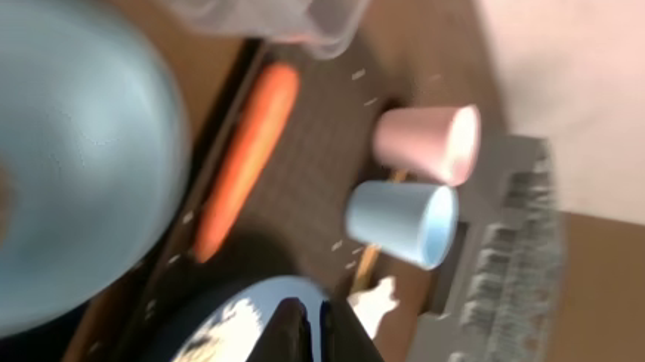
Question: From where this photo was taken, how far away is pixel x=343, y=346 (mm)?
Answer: roughly 75 millimetres

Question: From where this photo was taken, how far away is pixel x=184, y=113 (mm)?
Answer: roughly 293 millimetres

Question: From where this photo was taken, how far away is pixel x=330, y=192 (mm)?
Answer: roughly 441 millimetres

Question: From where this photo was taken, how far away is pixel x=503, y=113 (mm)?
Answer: roughly 893 millimetres

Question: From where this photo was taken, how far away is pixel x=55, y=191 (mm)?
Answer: roughly 209 millimetres

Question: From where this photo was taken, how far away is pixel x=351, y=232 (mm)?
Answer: roughly 482 millimetres

